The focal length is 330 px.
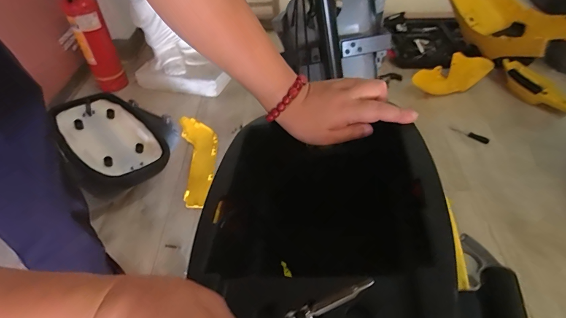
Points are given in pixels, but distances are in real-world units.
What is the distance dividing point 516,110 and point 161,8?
1687 mm

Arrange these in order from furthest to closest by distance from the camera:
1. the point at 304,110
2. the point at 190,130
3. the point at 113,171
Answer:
1. the point at 190,130
2. the point at 113,171
3. the point at 304,110

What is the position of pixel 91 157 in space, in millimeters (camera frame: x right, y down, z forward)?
(-580, -5, 1001)

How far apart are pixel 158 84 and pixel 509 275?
5.093ft

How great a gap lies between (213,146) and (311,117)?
0.934m

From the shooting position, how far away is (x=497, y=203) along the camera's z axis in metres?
1.075

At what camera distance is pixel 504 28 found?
1654mm

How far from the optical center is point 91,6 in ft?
4.362

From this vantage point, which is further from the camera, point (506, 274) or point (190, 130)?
point (190, 130)

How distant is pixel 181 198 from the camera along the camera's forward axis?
1.087 m

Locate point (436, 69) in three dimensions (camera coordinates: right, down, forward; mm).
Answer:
(720, -421, 1578)

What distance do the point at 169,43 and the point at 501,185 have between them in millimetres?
1441

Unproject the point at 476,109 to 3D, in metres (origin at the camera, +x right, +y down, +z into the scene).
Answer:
(0.891, -0.230, 1.541)

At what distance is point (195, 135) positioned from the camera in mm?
1305

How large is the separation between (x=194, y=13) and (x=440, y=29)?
1911mm

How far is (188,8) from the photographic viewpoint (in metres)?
0.331

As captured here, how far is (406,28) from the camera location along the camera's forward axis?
1.898m

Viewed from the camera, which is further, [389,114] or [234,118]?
[234,118]

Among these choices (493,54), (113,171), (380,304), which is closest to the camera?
(380,304)

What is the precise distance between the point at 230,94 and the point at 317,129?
1174 mm

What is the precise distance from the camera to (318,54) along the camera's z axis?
0.881 meters

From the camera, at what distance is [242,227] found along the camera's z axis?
38.8cm

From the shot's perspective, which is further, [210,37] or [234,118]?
[234,118]
